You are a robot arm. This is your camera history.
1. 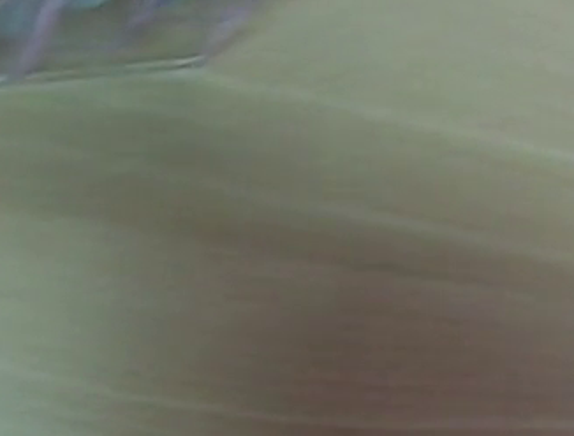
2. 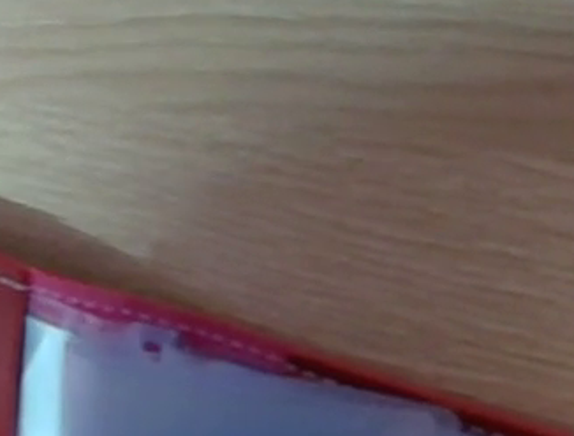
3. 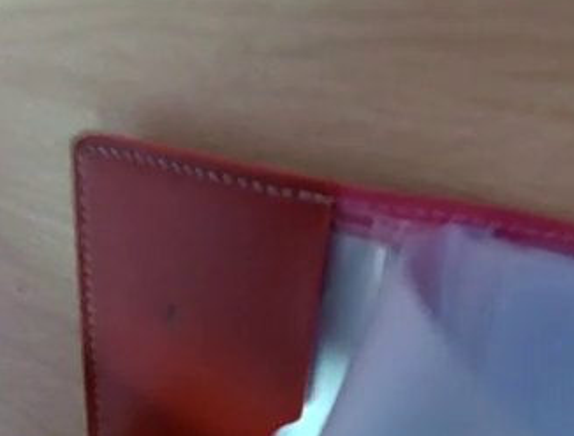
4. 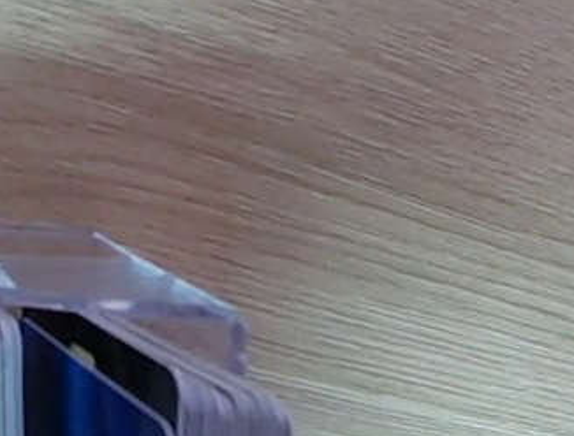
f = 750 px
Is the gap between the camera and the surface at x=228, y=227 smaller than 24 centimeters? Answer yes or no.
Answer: Yes
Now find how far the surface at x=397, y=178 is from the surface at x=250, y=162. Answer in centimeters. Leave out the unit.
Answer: 3
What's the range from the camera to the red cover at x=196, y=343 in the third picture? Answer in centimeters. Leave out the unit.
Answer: 14
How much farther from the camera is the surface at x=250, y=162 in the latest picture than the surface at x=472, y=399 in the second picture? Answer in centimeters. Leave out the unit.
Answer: 7
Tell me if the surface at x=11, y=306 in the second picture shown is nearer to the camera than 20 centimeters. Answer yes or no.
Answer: Yes
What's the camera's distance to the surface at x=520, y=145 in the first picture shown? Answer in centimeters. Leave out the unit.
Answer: 26
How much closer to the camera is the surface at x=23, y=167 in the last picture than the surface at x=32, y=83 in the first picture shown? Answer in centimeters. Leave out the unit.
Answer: 8
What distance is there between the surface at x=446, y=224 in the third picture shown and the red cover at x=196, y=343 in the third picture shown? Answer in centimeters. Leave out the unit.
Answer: 6
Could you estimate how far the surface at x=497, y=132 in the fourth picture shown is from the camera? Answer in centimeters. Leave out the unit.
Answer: 17
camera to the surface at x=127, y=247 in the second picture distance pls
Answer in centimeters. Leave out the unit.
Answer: 11
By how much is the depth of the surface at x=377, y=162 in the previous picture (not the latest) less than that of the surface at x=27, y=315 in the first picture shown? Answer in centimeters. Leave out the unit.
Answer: 9
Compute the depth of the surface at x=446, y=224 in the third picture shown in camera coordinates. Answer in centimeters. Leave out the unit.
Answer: 11
